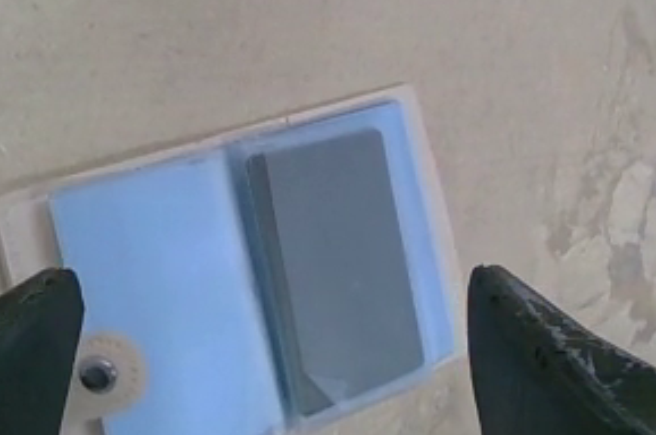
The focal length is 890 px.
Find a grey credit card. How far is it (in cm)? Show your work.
Position in the image: (325, 220)
Opposite edges: (309, 146), (359, 395)
Apparent span = sqrt((359 - 309)^2 + (395 - 146)^2) = 254 px
Real span: about 8.5 cm
Depth = focal length * real span / apparent span = 890 * 8.5 / 254 = 29.8 cm
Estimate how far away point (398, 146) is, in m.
0.319
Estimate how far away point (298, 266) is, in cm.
28.5
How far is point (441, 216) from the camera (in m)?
0.330
